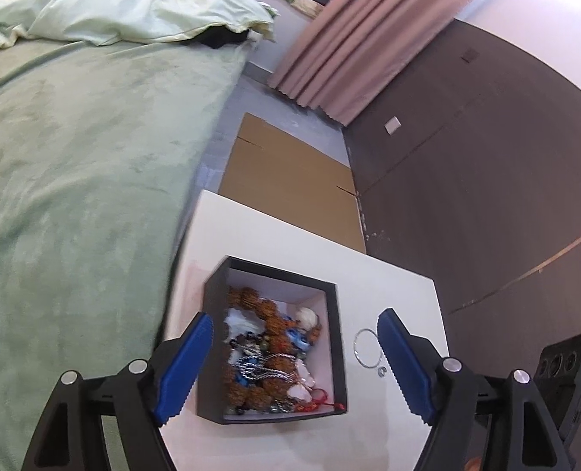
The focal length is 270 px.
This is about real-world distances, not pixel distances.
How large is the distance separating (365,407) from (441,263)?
74.2 cm

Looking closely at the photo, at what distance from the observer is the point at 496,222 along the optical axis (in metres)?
0.675

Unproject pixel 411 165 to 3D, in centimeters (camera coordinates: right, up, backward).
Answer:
(55.9, 32.7, -111.5)

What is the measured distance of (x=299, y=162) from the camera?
1279 mm

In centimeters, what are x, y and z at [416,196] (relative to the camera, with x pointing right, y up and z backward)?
(53.7, 17.2, -104.0)

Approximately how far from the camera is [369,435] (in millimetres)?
232

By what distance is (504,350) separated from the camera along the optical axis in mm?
514

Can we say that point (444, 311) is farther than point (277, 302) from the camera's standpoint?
Yes

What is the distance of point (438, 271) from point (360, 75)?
4.113 ft

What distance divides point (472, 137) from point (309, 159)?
2.667 ft

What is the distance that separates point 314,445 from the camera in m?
0.198

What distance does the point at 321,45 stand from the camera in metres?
1.223

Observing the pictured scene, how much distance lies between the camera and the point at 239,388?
174mm

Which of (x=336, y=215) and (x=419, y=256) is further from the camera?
(x=336, y=215)

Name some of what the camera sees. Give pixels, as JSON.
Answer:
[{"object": "hoop", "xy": [367, 347]}]

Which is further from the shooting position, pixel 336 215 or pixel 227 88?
pixel 336 215

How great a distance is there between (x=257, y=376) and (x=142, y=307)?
11.1cm

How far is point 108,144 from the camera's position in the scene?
24.0cm
